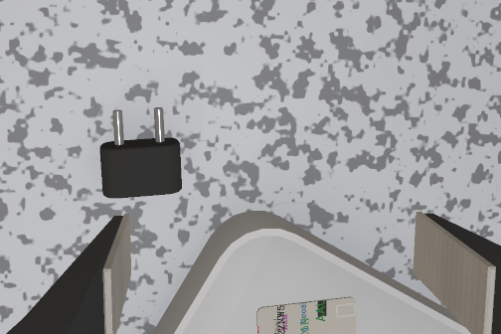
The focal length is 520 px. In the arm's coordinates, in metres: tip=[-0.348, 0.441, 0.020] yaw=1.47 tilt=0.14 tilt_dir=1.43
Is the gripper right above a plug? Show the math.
Plug: at (140, 162)
Going straight down, the gripper lands at: (200, 149)
Error right in the image: about -0.031 m
Error up in the image: about 0.000 m
Image right, in the arm's axes = (cos(yaw), sin(yaw)) = (cos(1.47), sin(1.47)) = (0.101, 0.995)
Image up, in the arm's axes = (-sin(yaw), cos(yaw)) = (-0.995, 0.101)
Move = error right * image right + error up * image up = -0.031 * (0.101, 0.995) + 0.000 * (-0.995, 0.101) = (-0.003, -0.031) m
Goal = tip + move = (-0.348, 0.441) + (-0.003, -0.031) = (-0.351, 0.410) m
Distance to move = sqrt((-0.003)^2 + (-0.031)^2) = 0.031 m
Lined up (within 0.02 m)? 0.031 >= 0.02, so no
